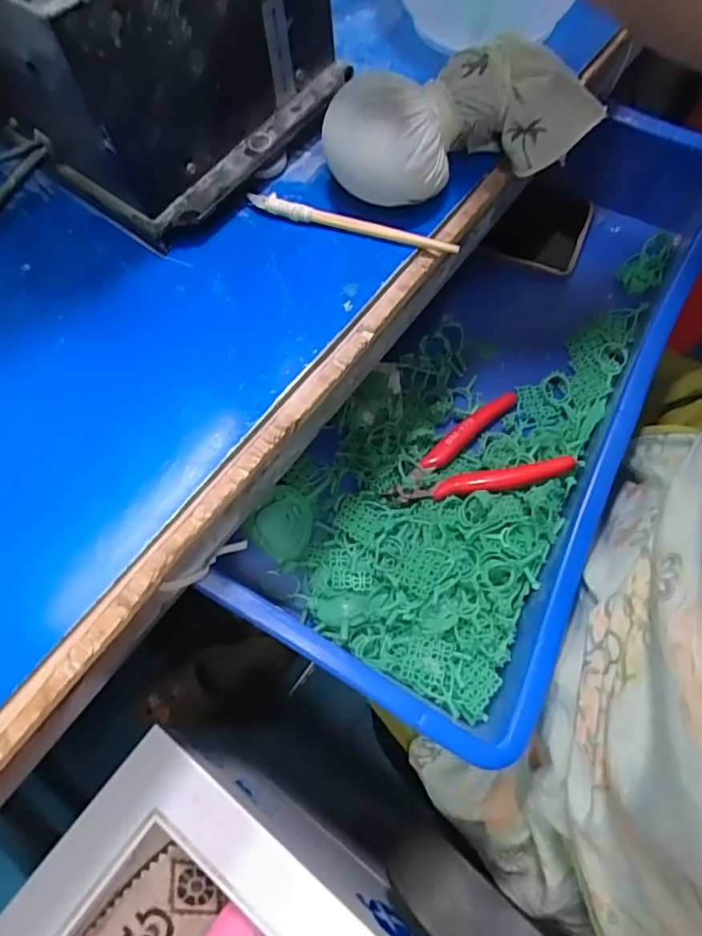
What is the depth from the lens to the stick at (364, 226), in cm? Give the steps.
Opposite edges: (247, 196), (456, 254)
True span parallel to the image plane ≈ 11.3 cm
Apparent span = √((456 − 247)² + (254 − 196)²) = 217 px
Focal length ≈ 570 px
Depth = focal length × true span ÷ apparent span = 570 × 11.3 ÷ 217 = 29.7 cm
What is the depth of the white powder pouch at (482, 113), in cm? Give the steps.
Opposite edges: (327, 167), (595, 96)
True span parallel to the image plane ≈ 13.9 cm
Apparent span = √((595 − 327)² + (167 − 96)²) = 277 px
Depth = focal length × true span ÷ apparent span = 570 × 13.9 ÷ 277 = 28.6 cm
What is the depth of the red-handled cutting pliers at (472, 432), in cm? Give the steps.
Opposite edges: (399, 503), (516, 393)
True span parallel to the image plane ≈ 10.8 cm
Apparent span = √((516 − 399)² + (503 − 393)²) = 161 px
Depth = focal length × true span ÷ apparent span = 570 × 10.8 ÷ 161 = 38.2 cm
